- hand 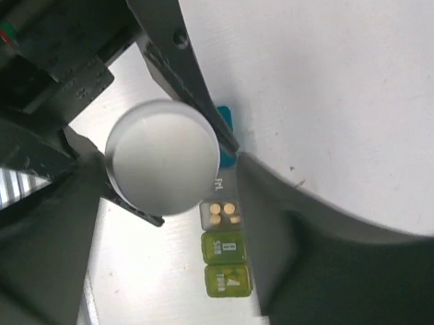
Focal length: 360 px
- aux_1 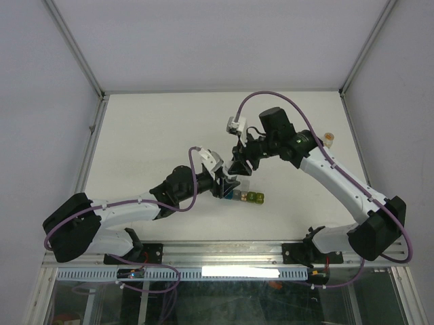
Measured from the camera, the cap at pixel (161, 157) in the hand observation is one hundred thirty-one millimetres away.
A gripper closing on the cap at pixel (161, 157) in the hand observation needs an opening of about forty-two millimetres.
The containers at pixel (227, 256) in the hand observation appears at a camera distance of three hundred twenty-two millimetres.
